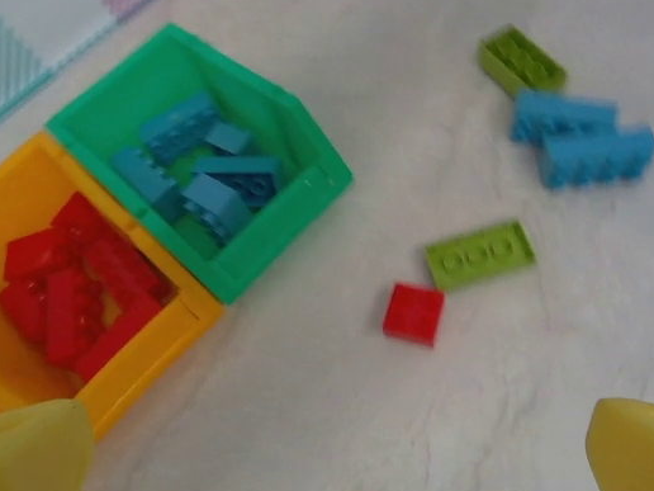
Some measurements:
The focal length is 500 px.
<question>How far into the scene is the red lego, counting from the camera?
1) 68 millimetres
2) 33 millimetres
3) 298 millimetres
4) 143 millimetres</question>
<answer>3</answer>
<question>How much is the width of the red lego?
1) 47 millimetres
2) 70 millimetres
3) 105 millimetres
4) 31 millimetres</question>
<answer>4</answer>
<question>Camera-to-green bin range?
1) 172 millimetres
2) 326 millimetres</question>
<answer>2</answer>
